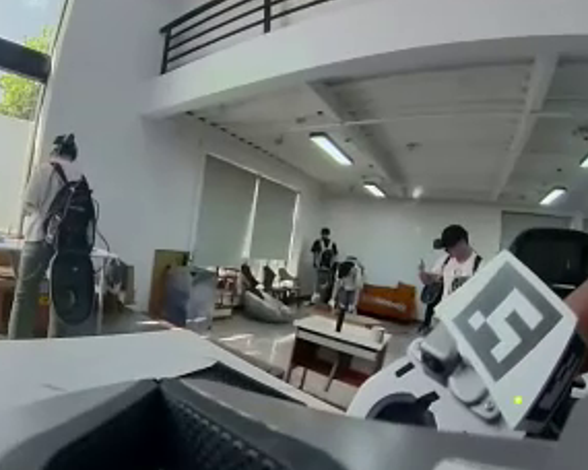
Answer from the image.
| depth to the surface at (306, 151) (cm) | 537 |
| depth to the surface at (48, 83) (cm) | 236 |
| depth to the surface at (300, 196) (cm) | 640 |
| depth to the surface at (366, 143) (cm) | 441 |
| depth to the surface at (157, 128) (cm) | 362 |
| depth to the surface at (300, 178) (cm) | 663 |
